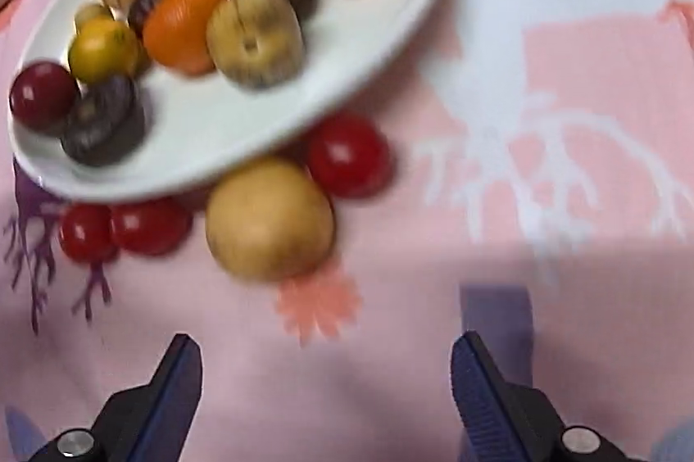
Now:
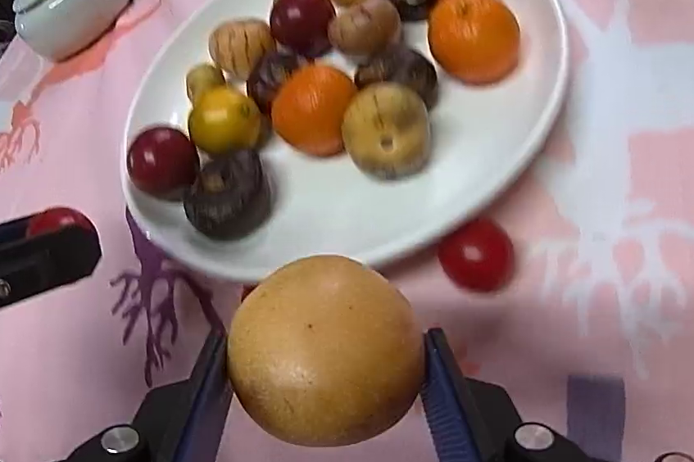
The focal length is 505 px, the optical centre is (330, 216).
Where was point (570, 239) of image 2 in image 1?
[458, 137]
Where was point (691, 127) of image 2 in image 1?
[595, 18]
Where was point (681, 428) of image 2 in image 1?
[604, 342]
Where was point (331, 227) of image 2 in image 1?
[202, 144]
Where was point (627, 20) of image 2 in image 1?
out of view
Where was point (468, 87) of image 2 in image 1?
out of view
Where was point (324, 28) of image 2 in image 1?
out of view
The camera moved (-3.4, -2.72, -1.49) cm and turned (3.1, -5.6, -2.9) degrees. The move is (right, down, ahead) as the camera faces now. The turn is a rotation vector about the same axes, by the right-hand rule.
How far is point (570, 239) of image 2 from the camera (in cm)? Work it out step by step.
Same point in image 1: (458, 137)
Lens distortion: too large to triangulate
Depth ~ 19.7 cm
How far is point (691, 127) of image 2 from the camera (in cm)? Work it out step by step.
Same point in image 1: (595, 18)
Lens distortion: too large to triangulate
Depth ~ 18.9 cm
